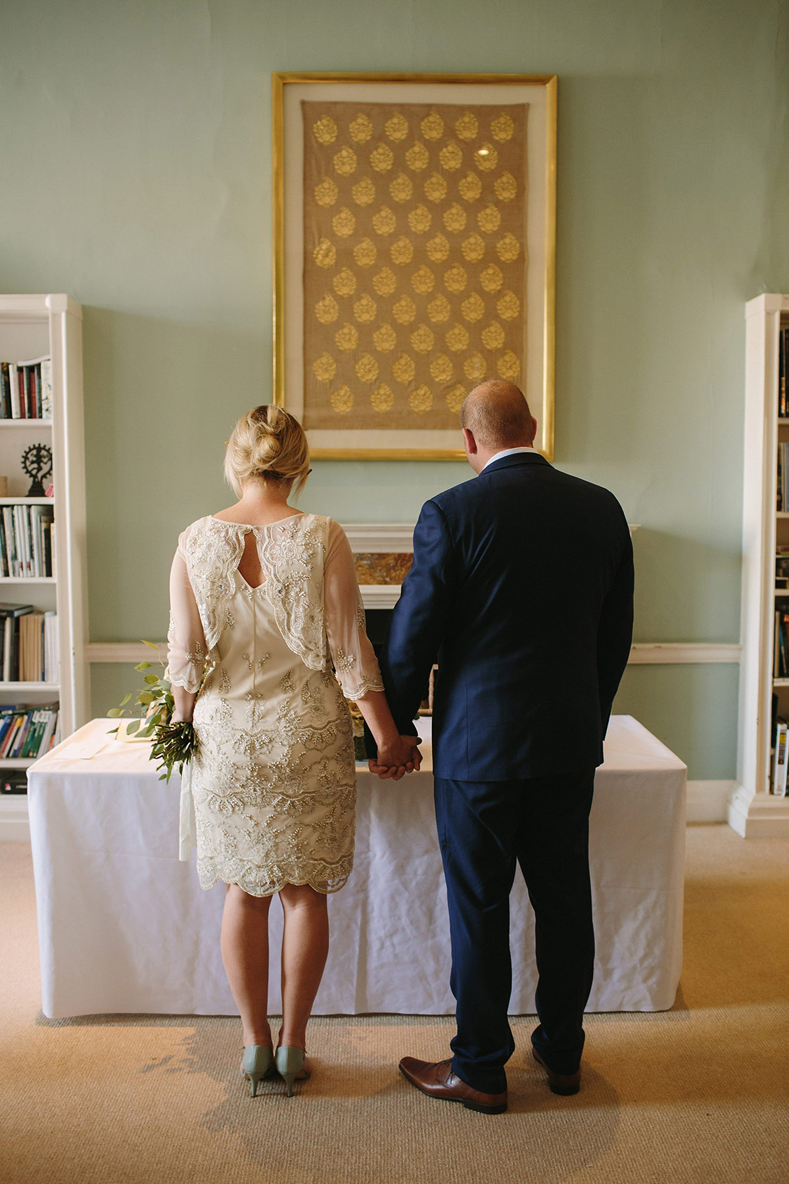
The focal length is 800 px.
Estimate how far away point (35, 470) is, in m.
3.86
